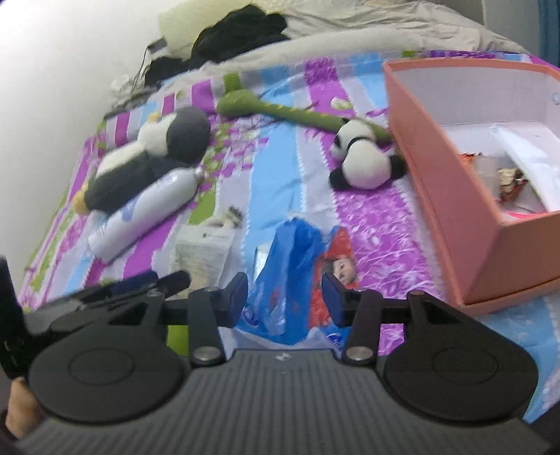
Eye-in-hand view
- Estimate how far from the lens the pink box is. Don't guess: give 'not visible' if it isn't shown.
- About 15.7cm.
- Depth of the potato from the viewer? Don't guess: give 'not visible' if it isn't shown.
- not visible
